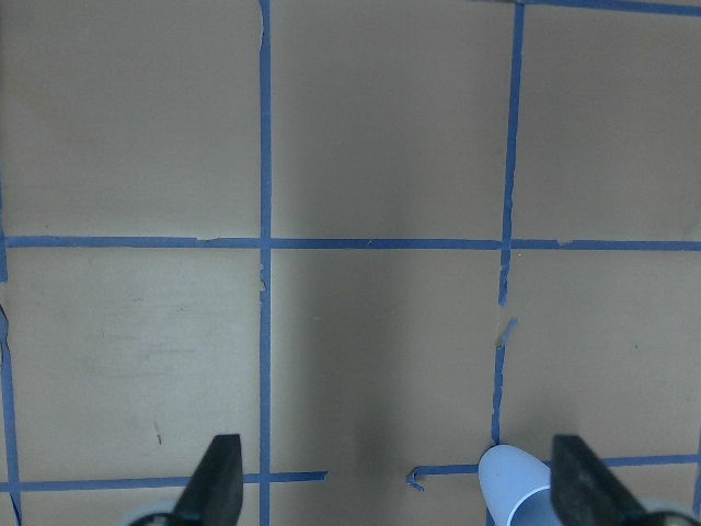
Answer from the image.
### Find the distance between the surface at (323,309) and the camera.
50.5 cm

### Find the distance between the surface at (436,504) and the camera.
54.1 cm

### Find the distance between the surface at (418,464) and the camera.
53.3 cm

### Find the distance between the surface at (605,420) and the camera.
55.1 cm

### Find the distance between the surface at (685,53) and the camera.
51.5 cm

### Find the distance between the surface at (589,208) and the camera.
52.3 cm

